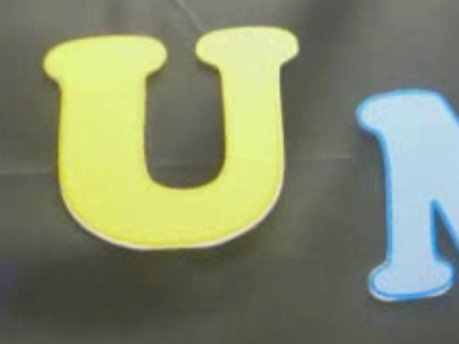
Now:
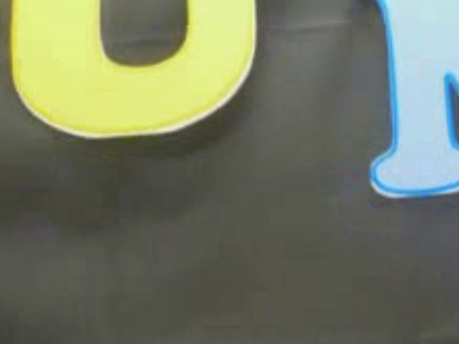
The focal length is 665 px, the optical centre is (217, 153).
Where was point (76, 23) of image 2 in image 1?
[122, 146]
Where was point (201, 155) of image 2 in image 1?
[229, 264]
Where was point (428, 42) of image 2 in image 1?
[419, 175]
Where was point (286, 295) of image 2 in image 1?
out of view
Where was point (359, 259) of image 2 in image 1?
out of view
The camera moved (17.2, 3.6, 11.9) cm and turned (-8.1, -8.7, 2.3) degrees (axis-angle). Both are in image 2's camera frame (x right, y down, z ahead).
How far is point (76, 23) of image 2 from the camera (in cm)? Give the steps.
Same point in image 1: (122, 146)
Lens distortion: too large to triangulate
Estimated depth ≈ 77.4 cm
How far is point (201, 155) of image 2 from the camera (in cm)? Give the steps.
Same point in image 1: (229, 264)
Lens distortion: too large to triangulate
Estimated depth ≈ 74.2 cm
